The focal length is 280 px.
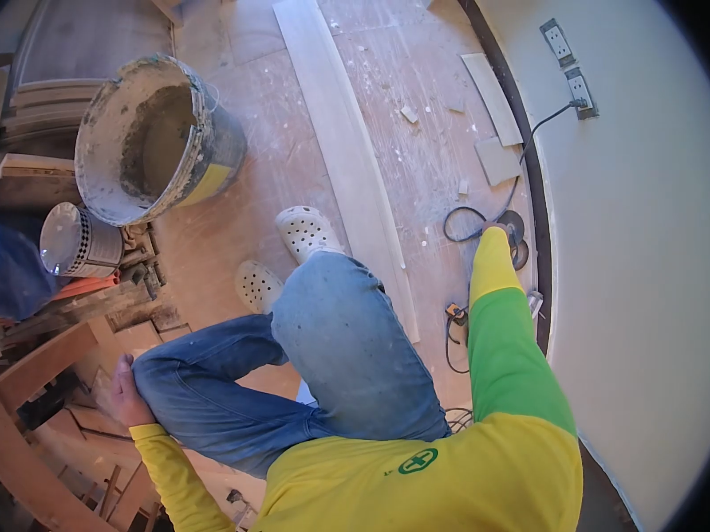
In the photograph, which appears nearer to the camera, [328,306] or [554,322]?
[328,306]

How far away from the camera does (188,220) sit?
2.110ft

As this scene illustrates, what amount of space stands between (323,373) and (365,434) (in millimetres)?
143

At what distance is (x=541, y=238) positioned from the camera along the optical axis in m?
0.687

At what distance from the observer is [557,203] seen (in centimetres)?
61.1

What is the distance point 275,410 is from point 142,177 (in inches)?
24.12

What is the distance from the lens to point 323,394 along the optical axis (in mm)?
266

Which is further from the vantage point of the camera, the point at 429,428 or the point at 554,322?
the point at 554,322

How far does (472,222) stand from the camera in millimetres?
688

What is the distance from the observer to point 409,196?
2.201 feet

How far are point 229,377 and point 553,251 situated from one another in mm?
869

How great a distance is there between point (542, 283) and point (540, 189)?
0.303 metres

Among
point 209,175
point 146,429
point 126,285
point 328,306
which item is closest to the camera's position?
point 328,306

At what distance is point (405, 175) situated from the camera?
25.99 inches

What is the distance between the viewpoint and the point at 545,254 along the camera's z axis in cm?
67.2

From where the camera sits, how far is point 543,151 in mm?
576

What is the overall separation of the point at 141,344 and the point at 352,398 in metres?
0.883

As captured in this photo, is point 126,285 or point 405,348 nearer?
point 405,348

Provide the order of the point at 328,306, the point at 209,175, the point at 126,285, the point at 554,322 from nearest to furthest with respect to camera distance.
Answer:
1. the point at 328,306
2. the point at 209,175
3. the point at 126,285
4. the point at 554,322

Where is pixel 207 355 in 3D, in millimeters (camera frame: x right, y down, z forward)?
(-250, 156, 405)

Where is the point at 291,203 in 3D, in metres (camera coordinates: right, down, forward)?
(-0.156, -0.155, 0.654)

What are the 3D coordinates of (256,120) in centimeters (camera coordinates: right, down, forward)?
(-24.5, -37.4, 59.8)

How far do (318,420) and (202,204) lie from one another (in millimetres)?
603
